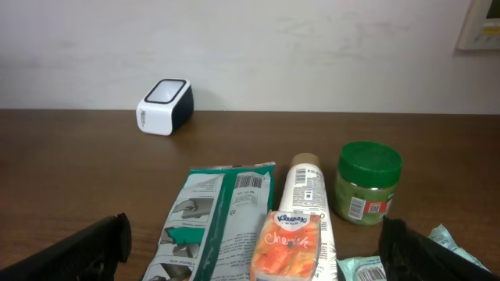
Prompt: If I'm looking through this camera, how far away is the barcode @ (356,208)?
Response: 29.4 centimeters

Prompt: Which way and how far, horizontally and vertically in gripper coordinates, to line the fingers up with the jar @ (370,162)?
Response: 13.3 centimeters right, 6.6 centimeters down

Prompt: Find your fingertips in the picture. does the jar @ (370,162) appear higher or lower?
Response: higher

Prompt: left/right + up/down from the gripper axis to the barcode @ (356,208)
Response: 12.6 centimeters right, 12.4 centimeters down

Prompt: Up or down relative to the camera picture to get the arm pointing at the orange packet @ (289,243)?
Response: down

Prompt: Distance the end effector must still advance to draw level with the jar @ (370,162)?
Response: 17.0 centimeters

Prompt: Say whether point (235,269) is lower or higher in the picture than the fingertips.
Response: lower

